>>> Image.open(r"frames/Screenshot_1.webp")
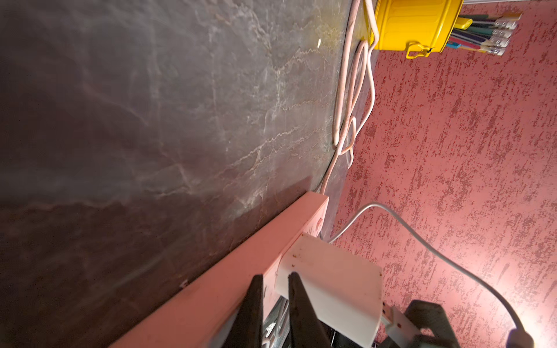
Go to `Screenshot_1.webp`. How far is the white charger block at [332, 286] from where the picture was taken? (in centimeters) 10.7 centimetres
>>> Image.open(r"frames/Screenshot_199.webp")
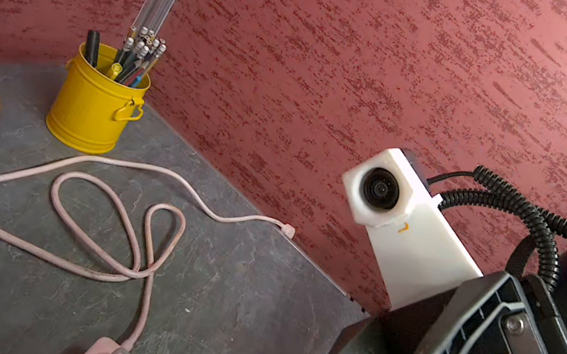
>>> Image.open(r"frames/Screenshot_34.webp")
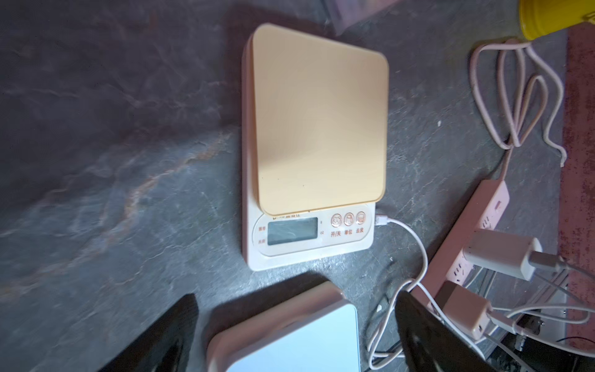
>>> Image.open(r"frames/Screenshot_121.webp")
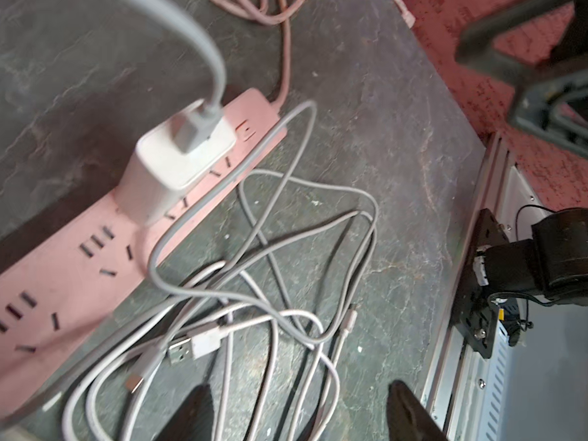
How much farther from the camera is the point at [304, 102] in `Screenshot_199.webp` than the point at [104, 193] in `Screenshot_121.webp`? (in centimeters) 55.9 centimetres
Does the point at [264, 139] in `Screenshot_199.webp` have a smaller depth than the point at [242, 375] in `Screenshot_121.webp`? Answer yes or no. No
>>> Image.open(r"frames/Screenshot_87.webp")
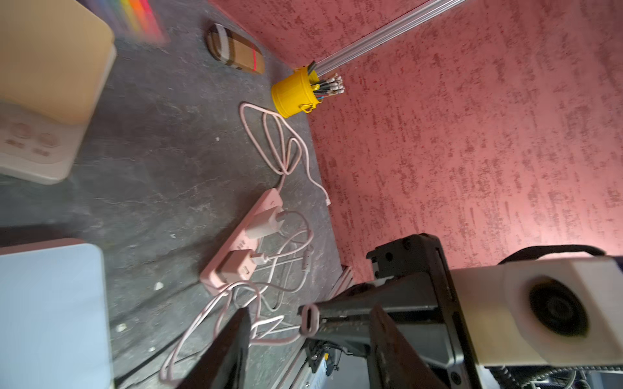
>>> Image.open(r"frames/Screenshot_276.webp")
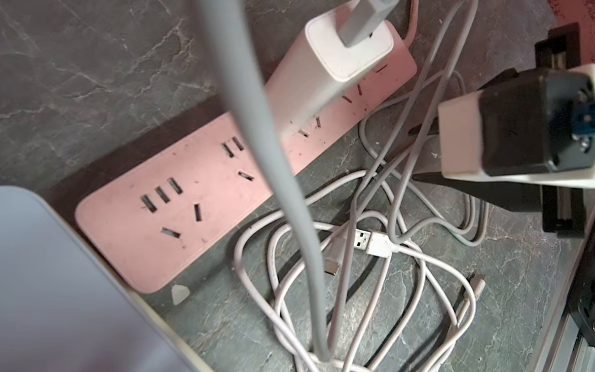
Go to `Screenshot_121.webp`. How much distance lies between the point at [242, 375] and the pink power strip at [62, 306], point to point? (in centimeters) 11.6 centimetres
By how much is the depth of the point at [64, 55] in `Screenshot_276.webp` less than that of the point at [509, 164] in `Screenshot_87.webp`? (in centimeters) 46.3 centimetres
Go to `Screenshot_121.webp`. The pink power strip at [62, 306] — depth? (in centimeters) 15.6 centimetres
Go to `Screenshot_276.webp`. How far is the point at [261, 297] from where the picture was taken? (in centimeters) 17.9 centimetres
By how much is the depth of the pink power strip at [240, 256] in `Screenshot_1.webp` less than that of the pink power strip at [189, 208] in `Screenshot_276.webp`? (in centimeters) 4.4 centimetres
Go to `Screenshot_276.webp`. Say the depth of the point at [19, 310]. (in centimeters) 12.0 centimetres
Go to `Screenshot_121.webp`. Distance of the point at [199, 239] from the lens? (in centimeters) 23.1 centimetres
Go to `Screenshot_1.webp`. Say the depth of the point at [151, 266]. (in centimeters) 7.5 centimetres
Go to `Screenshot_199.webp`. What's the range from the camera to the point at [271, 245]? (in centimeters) 70.1 centimetres
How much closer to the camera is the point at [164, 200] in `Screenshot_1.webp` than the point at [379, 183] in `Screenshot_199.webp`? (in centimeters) 12.3 centimetres
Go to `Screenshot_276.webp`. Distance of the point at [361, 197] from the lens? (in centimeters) 23.5 centimetres
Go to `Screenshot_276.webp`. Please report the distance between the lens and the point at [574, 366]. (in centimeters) 29.5 centimetres
